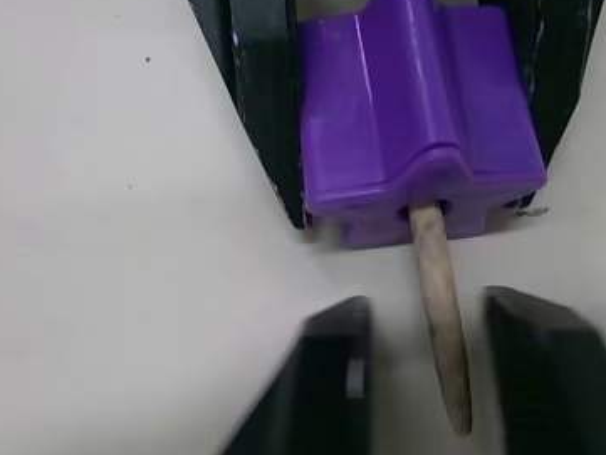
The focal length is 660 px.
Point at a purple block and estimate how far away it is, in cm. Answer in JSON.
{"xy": [417, 111], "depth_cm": 8.5}
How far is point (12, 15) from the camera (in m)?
0.117
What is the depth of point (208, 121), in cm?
11.2
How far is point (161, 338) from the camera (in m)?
0.102
